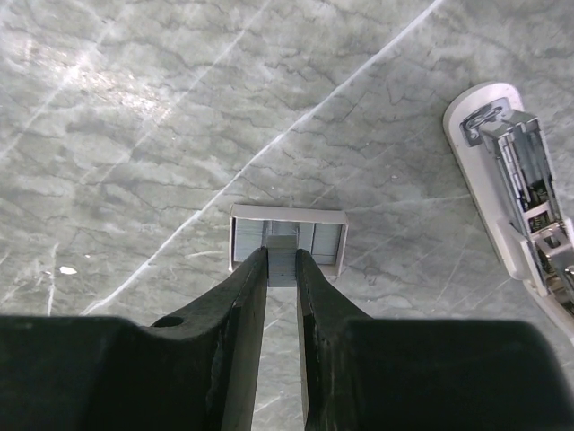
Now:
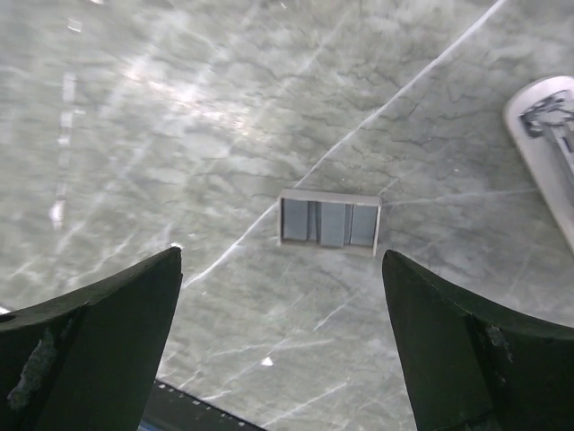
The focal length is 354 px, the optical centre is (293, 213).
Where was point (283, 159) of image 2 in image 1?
[200, 165]
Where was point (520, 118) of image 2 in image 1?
[461, 125]
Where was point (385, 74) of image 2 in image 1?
[319, 68]
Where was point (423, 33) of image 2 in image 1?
[363, 24]
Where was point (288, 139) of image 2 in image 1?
[205, 141]
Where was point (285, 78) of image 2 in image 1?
[199, 67]
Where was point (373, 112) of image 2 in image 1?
[306, 112]
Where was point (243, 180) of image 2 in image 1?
[151, 190]
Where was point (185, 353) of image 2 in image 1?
hidden
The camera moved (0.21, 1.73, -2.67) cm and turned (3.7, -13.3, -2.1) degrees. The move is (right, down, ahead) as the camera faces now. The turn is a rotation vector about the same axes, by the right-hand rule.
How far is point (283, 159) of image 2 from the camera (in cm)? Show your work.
Match in image 1: (200, 165)
Lens distortion: small
Corrected for the turn = (200, 165) rotated by (-3.7, 13.3, 2.1) degrees = (286, 188)
Disparity in y = 188 - 159 = 29 px
Pixels from centre = 188 - 213 = -25 px
Depth = (focal length × move down - pixels from centre × move ahead) / disparity = (354 × 1.73 - (-25) × (-2.67)) / 29 = (612.42 - 66.75) / 29 = 545.67 / 29 = 18.8 cm
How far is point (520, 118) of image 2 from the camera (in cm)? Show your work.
Match in image 1: (461, 125)
Lens distortion: small
Corrected for the turn = (461, 125) rotated by (-3.7, 13.3, 2.1) degrees = (576, 146)
Disparity in x = 576 - 520 = 56 px
Pixels from centre = 576 - 293 = 283 px
Depth = (focal length × move right - pixels from centre × move ahead) / disparity = (354 × 0.21 - 283 × (-2.67)) / 56 = (74.34 - (-755.61)) / 56 = 829.95 / 56 = 14.8 cm
